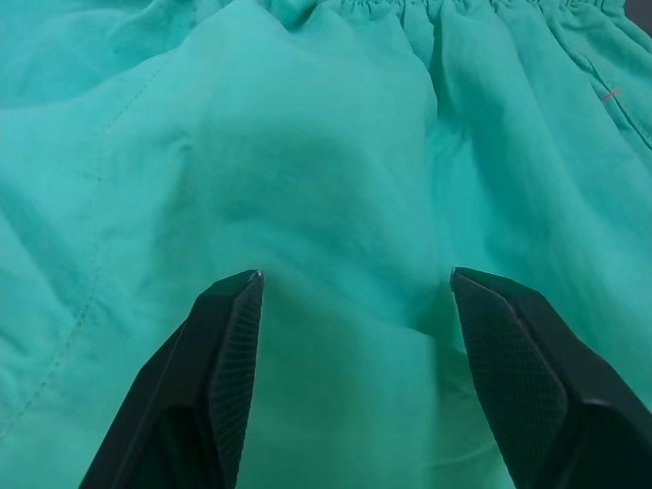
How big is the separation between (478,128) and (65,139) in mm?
119

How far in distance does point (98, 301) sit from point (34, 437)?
33mm

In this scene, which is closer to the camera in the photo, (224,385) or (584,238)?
(224,385)

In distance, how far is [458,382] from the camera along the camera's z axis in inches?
3.89

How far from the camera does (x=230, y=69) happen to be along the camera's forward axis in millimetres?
110

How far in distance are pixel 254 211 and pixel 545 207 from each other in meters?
0.075

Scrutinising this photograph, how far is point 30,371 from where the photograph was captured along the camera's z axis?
95 mm

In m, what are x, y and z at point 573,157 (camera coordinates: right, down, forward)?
(0.071, -0.026, 0.114)

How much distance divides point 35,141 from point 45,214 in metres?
0.023

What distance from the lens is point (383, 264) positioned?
99 millimetres

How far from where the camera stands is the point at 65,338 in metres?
0.098

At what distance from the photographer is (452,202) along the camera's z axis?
0.116 m

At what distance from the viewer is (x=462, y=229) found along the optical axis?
0.113 meters

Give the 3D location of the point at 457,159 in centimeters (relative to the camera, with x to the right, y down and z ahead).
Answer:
(3.9, -2.6, 11.9)

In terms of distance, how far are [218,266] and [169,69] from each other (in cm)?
6.2

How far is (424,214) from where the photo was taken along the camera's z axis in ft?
0.341

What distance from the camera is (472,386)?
3.88 inches

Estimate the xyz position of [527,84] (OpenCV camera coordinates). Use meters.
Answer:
(0.058, -0.047, 0.115)

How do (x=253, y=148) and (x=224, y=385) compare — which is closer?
(x=224, y=385)

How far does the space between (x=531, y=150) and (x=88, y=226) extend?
120 millimetres

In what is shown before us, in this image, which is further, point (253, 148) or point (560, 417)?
point (253, 148)
